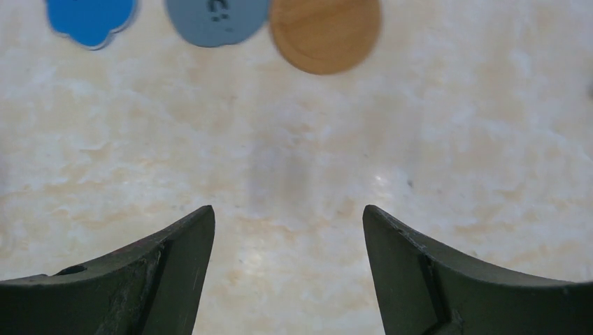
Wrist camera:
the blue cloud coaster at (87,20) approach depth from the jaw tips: 6.8 inches
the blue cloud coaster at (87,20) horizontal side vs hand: left
